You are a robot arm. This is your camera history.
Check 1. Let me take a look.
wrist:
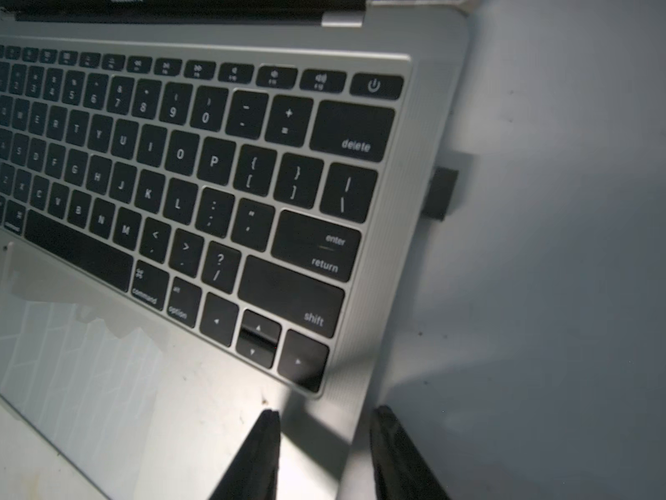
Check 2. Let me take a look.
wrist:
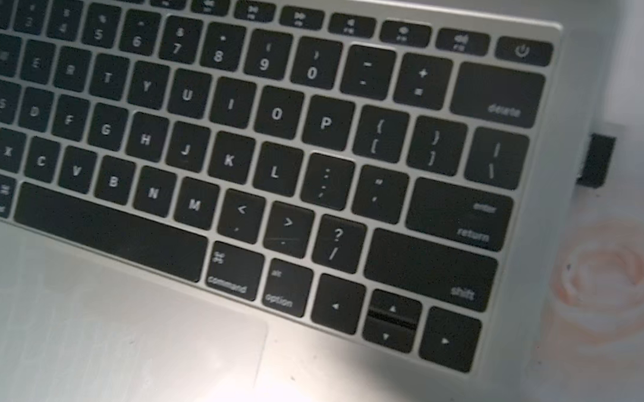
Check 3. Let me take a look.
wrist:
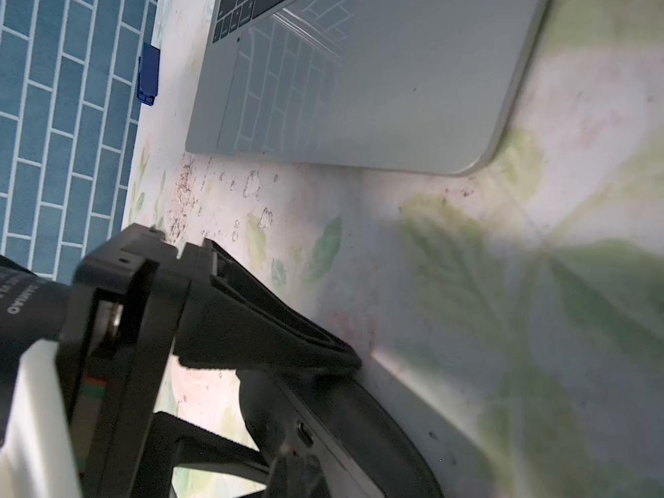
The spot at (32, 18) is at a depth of 55.0 centimetres.
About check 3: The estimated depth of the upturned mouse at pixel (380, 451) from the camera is 11.3 centimetres.
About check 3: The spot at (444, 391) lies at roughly 11.9 centimetres from the camera.
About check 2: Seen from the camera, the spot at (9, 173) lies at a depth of 18.3 centimetres.
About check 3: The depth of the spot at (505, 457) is 10.3 centimetres.
